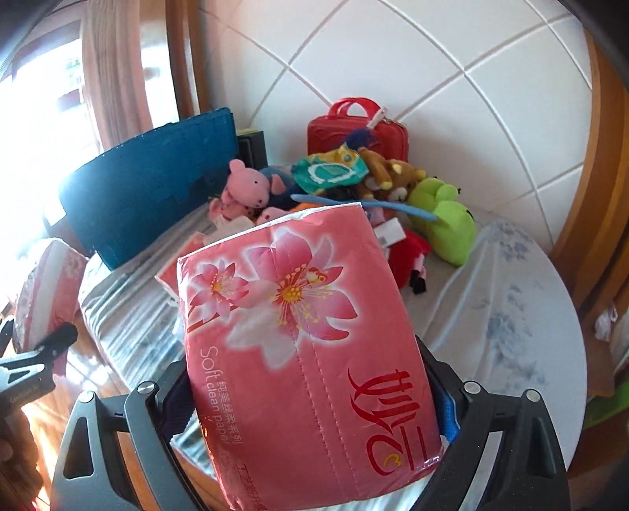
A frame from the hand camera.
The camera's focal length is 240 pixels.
I want to know how far the table located at (512, 314) is from the camera.

Estimated at 13.5 inches.

The surface at (359, 297) is how far from the surface at (459, 177)?

My estimate is 30.8 inches.

Need depth of the pink floral tissue pack located at (306, 345) from the camera.

3.2 inches.

